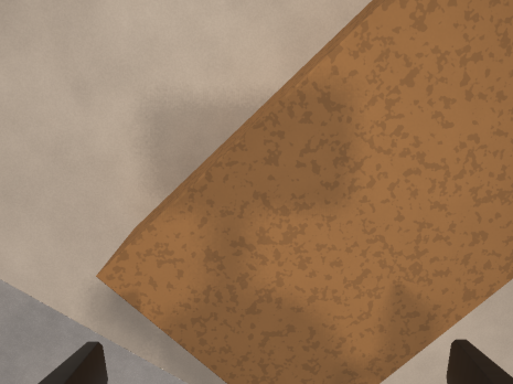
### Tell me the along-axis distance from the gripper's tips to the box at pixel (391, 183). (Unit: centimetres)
4.8 cm

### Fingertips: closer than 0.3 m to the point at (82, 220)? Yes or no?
yes

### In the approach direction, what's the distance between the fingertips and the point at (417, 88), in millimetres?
49 mm

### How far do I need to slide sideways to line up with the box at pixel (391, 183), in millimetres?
right by 41 mm

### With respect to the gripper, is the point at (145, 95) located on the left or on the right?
left

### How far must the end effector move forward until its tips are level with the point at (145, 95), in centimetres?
9.2 cm

